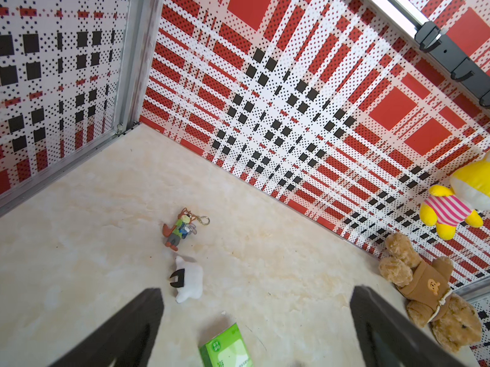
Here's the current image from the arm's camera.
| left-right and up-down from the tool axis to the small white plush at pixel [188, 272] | 10 cm left, then 17 cm down |
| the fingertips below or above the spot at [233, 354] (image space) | above |
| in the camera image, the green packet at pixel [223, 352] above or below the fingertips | below |
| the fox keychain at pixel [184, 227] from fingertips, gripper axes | 13 cm left, then 15 cm down, then 23 cm forward |
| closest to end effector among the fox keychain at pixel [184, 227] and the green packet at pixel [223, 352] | the green packet |
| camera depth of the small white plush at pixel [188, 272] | 32 cm |
